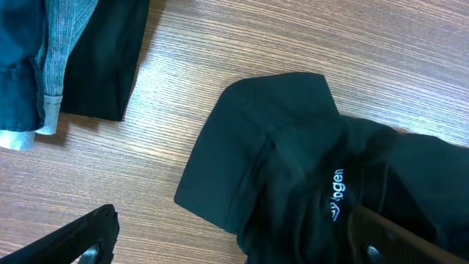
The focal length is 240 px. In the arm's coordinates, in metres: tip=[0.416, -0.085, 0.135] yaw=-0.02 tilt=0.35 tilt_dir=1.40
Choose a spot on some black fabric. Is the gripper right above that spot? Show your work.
Black fabric: pixel (15, 117)
Spot straight below the gripper: (226, 152)
Error right in the image ≈ -0.135 m
Error up in the image ≈ 0.036 m
Image right, in the arm's axes = (cos(yaw), sin(yaw)) = (cos(-0.02), sin(-0.02)) = (1.000, -0.020)
Image up, in the arm's axes = (-sin(yaw), cos(yaw)) = (0.020, 1.000)
Move = error right × image right + error up × image up = -0.135 × (1.000, -0.020) + 0.036 × (0.020, 1.000) = (-0.134, 0.039) m
Target = tip + move = (0.416, -0.085) + (-0.134, 0.039) = (0.282, -0.046) m
Length of the move = √((-0.134)² + 0.039²) = 0.140 m
Lined up (within 0.02 m)? 0.140 ≥ 0.02, so no
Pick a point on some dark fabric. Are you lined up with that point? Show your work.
Dark fabric: pixel (101, 63)
Spot straight below the gripper: (226, 152)
Error right in the image ≈ -0.102 m
Error up in the image ≈ 0.078 m
Image right, in the arm's axes = (cos(yaw), sin(yaw)) = (cos(-0.02), sin(-0.02)) = (1.000, -0.020)
Image up, in the arm's axes = (-sin(yaw), cos(yaw)) = (0.020, 1.000)
Move = error right × image right + error up × image up = -0.102 × (1.000, -0.020) + 0.078 × (0.020, 1.000) = (-0.100, 0.080) m
Target = tip + move = (0.416, -0.085) + (-0.100, 0.080) = (0.316, -0.005) m
Length of the move = √((-0.100)² + 0.080²) = 0.128 m
Lined up (within 0.02 m)? 0.128 ≥ 0.02, so no
